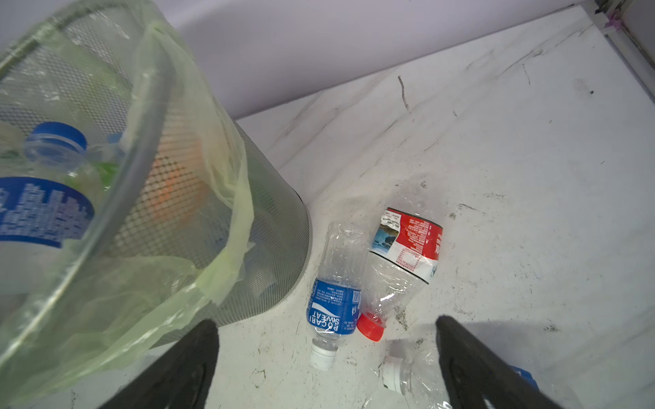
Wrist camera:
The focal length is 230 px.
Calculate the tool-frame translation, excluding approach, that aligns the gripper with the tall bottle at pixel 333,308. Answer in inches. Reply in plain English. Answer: Go 0.4 inches to the right and 5.4 inches down.
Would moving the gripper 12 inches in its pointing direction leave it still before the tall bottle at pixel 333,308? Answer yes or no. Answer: no
